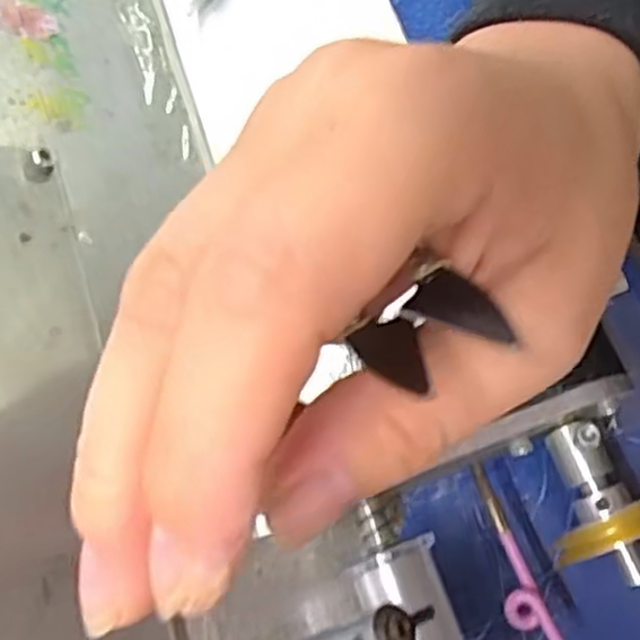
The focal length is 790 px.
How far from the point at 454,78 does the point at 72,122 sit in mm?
204

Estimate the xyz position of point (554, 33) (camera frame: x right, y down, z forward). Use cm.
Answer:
(5.7, -7.0, 18.2)

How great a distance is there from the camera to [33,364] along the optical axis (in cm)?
18.7

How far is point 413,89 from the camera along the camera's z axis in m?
0.11

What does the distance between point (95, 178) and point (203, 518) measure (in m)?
0.20

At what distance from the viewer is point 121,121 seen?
0.976 ft

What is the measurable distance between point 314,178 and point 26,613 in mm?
110

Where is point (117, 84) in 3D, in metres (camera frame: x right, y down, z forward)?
(-0.077, -0.092, 0.306)

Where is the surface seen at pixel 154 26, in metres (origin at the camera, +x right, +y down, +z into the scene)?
(-0.070, -0.125, 0.333)

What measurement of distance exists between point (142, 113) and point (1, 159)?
0.10 metres

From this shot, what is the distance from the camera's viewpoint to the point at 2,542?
0.554ft

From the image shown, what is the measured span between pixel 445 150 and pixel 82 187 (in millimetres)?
191

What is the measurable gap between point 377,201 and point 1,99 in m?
0.21

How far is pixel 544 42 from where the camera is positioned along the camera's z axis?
18.3 cm

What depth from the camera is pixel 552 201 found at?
131mm

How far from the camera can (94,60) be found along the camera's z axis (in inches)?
11.99

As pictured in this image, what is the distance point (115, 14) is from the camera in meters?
0.32

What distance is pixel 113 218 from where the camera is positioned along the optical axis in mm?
275
